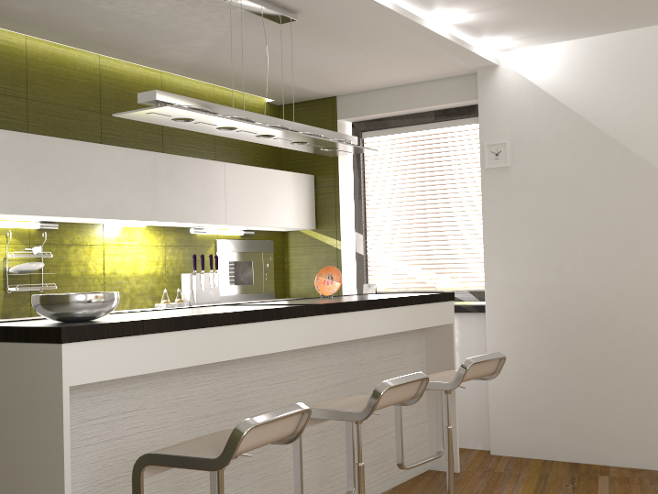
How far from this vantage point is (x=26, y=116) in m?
4.75

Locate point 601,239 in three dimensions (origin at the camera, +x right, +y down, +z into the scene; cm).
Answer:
(174, -5, 511)

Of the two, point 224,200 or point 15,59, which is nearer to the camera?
point 15,59

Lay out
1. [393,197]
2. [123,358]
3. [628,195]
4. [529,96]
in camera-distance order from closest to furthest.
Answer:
[123,358], [628,195], [529,96], [393,197]

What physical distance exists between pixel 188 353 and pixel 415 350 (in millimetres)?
2234

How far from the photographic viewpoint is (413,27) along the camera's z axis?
4.62 metres

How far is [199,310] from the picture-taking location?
12.4 feet

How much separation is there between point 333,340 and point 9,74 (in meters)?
2.40

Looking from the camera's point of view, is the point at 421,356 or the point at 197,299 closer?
the point at 421,356

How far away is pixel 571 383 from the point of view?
5.21 meters

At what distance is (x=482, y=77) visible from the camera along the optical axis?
5580 millimetres

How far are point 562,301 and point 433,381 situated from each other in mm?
1711

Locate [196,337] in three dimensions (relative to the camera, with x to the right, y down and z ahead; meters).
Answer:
(-0.51, 0.35, 3.21)

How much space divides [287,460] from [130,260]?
1.98m

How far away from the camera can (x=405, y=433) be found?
495 cm

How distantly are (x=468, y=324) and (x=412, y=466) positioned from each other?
6.03 feet

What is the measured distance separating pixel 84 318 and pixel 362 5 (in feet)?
7.17

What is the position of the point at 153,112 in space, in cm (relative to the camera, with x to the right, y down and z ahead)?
(-74, -57, 349)

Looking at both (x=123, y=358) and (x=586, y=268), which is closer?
(x=123, y=358)

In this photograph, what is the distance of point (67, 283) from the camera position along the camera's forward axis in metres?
4.93

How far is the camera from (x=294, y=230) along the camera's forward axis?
6.57 meters

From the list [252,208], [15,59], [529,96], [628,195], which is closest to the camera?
[15,59]

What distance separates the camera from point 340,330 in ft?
13.3
